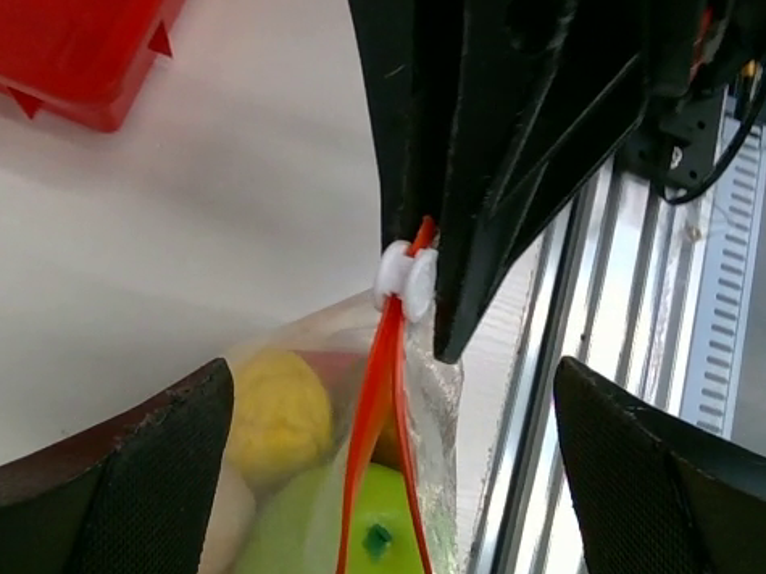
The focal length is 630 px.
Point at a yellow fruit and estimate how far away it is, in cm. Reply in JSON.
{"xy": [281, 437], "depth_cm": 24.3}
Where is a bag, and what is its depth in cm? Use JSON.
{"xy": [313, 410], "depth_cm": 25.0}
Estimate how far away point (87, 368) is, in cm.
34.1
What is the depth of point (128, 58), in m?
0.30
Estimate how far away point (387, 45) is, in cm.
12.5
